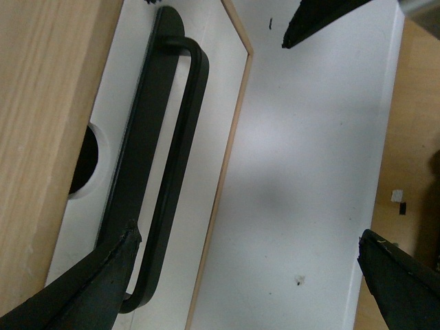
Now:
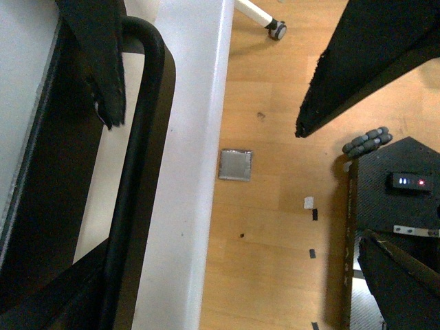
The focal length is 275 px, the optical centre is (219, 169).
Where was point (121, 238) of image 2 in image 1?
on the gripper
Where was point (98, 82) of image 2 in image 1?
moved
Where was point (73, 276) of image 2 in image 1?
on the gripper
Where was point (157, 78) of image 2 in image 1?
moved
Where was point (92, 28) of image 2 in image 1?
moved
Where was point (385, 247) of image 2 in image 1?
on the gripper
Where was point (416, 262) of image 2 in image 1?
on the gripper
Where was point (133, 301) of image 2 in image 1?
on the gripper
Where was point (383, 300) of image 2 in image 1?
on the gripper
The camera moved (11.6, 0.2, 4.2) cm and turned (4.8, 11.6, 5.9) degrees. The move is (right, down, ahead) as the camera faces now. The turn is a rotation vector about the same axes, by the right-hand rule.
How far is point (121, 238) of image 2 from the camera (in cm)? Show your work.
Match in image 1: it moves with the camera, so can't triangulate
Depth ≈ 7.9 cm
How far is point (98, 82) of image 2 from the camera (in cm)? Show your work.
Match in image 1: it moved, so can't triangulate
Depth ≈ 8.8 cm
